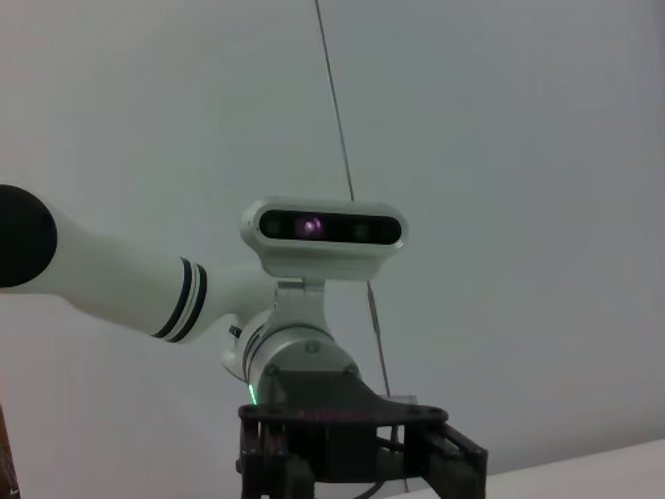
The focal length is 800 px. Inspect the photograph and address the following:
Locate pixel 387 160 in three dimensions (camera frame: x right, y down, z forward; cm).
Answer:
(5.7, -9.2, 82.8)

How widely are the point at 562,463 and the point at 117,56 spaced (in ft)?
2.010

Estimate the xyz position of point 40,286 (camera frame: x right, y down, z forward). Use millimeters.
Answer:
(-170, 22, 467)

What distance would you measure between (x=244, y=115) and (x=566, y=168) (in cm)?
33.8

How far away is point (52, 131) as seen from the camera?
79.7 centimetres

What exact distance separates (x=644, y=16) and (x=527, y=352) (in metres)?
0.368

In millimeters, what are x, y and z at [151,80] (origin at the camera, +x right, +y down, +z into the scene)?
(-182, -171, 801)

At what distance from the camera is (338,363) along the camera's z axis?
48.0 centimetres

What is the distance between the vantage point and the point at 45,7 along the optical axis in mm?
788

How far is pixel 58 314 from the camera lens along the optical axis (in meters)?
0.807

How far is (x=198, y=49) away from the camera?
80.3 cm

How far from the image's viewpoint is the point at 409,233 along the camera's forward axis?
836 mm

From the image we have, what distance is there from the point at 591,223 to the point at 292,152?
1.053 feet

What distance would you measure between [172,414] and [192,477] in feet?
0.221

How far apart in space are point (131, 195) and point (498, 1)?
42.3 centimetres

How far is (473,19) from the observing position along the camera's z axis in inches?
32.47

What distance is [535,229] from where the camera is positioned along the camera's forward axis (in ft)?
2.773

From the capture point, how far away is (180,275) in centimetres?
52.9
